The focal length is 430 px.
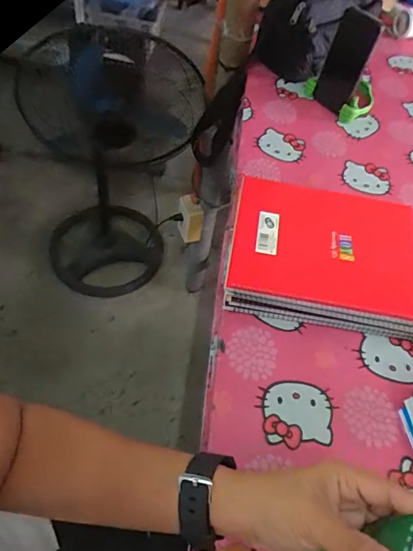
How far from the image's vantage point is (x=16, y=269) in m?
1.614

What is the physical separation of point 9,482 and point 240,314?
311mm

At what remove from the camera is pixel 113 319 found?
162.4 cm

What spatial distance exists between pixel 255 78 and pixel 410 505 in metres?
0.813

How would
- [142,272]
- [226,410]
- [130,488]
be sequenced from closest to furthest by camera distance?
1. [130,488]
2. [226,410]
3. [142,272]

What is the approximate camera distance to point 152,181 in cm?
180.5

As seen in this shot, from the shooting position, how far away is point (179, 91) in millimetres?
1049

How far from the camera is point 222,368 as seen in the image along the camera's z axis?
0.507 metres

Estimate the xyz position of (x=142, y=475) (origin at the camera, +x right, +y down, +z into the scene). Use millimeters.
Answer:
(-49, 153, 330)

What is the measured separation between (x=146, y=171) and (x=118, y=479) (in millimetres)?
1546

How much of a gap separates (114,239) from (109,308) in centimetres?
26.7

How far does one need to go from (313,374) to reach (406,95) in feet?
2.139

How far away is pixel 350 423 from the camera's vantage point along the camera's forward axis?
1.586 feet

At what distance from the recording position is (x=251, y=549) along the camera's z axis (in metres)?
0.402

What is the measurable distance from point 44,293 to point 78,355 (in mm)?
268

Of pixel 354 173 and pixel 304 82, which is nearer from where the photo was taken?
pixel 354 173

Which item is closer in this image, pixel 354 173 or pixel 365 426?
pixel 365 426

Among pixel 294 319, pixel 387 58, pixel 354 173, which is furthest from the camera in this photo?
pixel 387 58

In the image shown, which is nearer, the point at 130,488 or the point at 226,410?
the point at 130,488

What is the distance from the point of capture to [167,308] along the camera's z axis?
1.603 meters

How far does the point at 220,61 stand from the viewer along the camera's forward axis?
83.2 cm

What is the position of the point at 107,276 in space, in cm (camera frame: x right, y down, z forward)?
(-34.6, 0.3, 150.6)

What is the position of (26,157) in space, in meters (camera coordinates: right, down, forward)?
(-0.773, -0.506, 1.847)
